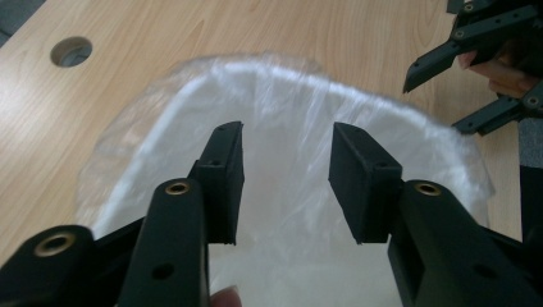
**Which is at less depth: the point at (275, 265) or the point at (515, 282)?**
Between the point at (515, 282) and the point at (275, 265), the nearer to the camera turns out to be the point at (515, 282).

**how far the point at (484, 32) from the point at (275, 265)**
The distance from the point at (484, 32) to the point at (275, 265) is 9.5 inches.

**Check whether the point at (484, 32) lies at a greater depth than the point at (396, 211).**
yes

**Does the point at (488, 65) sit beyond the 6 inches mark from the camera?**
yes

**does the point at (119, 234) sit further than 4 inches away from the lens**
no

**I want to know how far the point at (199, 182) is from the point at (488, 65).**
Going straight from the point at (199, 182) to the point at (488, 65) covers 10.9 inches.

